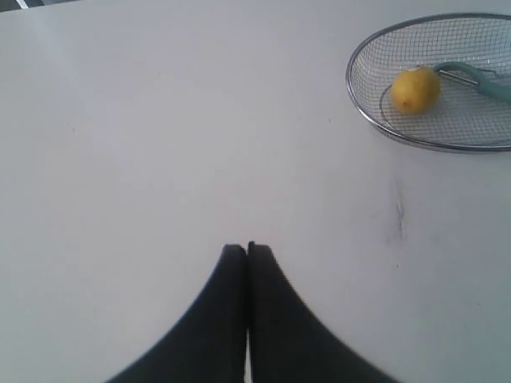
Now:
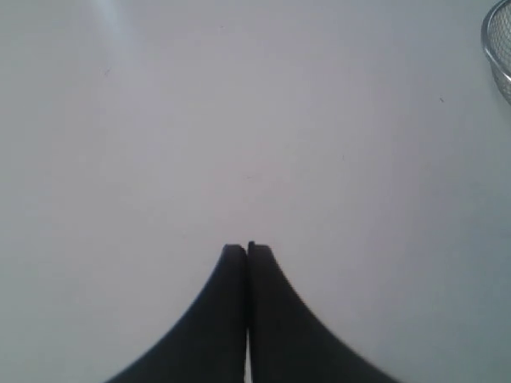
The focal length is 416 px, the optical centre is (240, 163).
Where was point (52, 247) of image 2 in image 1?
[70, 278]
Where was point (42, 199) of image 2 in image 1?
[51, 244]
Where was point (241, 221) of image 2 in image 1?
[201, 235]
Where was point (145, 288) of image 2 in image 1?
[144, 294]
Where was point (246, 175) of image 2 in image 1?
[199, 200]
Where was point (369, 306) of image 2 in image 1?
[290, 278]
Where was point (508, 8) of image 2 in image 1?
[363, 50]
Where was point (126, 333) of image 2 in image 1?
[138, 326]
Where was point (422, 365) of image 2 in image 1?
[323, 308]
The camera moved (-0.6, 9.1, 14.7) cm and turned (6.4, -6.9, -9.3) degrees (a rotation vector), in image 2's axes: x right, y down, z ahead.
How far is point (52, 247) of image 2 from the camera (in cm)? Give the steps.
In image 1: (70, 278)
Lens distortion: small
Corrected for the turn = (70, 278) rotated by (-6.4, 6.9, 9.3) degrees = (102, 298)
Shift in y = 298 - 247 = 51 px
Pixels from centre = 298 - 163 = 135 px
Depth = (focal length * move down - pixels from centre * move ahead) / shift = (416 * 9.1 - 135 * 14.7) / 51 = (3785.6 - 1984.5) / 51 = 1801.1 / 51 = 35.3 cm
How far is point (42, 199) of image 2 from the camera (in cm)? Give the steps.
In image 1: (51, 244)
Lens distortion: small
Corrected for the turn = (51, 244) rotated by (-6.4, 6.9, 9.3) degrees = (91, 261)
Shift in y = 261 - 199 = 62 px
Pixels from centre = 261 - 163 = 98 px
Depth = (focal length * move down - pixels from centre * move ahead) / shift = (416 * 9.1 - 98 * 14.7) / 62 = (3785.6 - 1440.6) / 62 = 2345 / 62 = 37.8 cm
